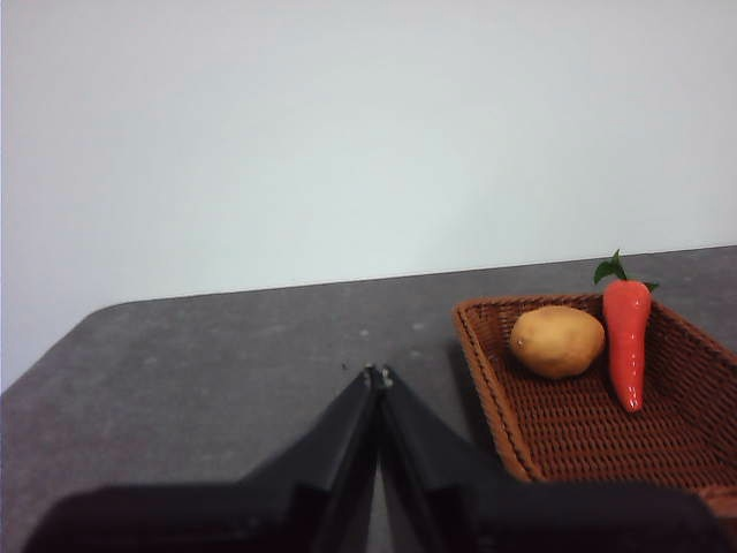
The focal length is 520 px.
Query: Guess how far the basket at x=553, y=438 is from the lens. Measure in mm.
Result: Roughly 398 mm.
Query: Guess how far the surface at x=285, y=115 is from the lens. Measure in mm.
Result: Roughly 708 mm.
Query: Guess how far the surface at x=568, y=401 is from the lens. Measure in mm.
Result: Roughly 443 mm.
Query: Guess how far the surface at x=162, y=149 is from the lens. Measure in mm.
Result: Roughly 704 mm.
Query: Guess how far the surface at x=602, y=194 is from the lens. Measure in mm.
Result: Roughly 802 mm.
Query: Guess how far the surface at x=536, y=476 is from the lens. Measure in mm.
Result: Roughly 292 mm.
